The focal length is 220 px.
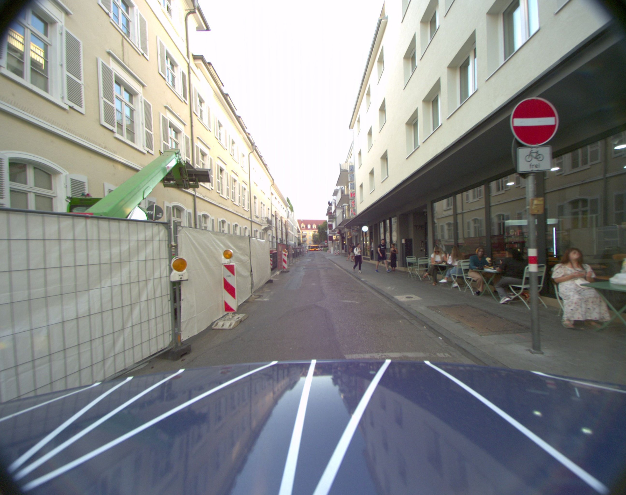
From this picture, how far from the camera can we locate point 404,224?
12.1m

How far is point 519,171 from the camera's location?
264 cm

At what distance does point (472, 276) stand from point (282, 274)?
10761 millimetres

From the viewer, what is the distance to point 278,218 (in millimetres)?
44636

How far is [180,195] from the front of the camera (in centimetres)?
1146

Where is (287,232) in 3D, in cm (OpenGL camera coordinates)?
(-685, 437, -5579)

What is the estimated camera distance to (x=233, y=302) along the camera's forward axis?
15.0 ft

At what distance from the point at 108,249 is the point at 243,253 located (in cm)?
362

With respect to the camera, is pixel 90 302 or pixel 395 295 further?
pixel 395 295

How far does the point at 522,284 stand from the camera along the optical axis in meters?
4.48

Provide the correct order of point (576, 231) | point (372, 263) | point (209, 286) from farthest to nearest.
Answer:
point (372, 263), point (576, 231), point (209, 286)

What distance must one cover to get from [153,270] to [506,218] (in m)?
12.2

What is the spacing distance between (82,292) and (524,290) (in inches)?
280

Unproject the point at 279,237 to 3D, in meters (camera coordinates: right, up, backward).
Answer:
(-7.07, 2.43, -44.76)

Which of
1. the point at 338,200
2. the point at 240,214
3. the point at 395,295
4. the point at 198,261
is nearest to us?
the point at 198,261

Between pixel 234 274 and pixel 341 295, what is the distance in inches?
155

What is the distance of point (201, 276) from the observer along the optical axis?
3983 mm

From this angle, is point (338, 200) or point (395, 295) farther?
point (338, 200)

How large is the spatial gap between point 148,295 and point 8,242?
4.45ft

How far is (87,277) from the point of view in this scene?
2305 millimetres

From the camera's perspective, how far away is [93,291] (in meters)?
2.40

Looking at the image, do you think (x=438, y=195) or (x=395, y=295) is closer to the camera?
(x=395, y=295)

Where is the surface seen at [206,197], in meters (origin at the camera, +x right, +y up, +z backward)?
(-6.98, 3.40, -14.22)
